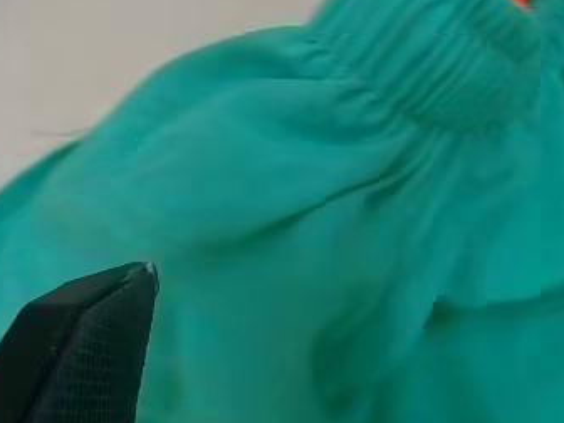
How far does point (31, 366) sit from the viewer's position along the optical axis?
2.73 inches

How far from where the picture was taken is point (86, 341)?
78mm

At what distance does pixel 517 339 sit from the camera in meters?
0.176

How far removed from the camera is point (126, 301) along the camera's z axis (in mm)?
94

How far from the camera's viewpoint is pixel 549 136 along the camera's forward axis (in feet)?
0.645

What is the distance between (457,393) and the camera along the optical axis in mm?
175

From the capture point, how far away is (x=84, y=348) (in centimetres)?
7.7

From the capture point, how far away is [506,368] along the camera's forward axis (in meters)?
0.174
